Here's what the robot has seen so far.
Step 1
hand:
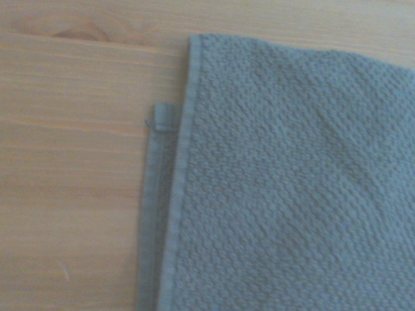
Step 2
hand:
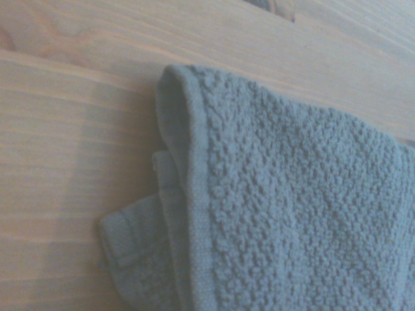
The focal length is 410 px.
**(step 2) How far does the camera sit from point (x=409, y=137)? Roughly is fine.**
It's 11 inches away.

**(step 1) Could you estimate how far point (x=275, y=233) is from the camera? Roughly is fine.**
That's 8 inches.

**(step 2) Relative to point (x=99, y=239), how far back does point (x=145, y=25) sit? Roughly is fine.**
It's 1 inch farther away.

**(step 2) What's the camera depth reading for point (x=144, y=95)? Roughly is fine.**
6 inches, roughly.

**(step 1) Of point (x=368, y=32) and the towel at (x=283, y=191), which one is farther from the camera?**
It's point (x=368, y=32).

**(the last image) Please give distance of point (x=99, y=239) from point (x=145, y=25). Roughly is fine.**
roughly 3 inches

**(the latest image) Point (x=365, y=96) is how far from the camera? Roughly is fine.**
Its depth is about 9 inches.

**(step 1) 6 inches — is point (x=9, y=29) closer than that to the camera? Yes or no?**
No.

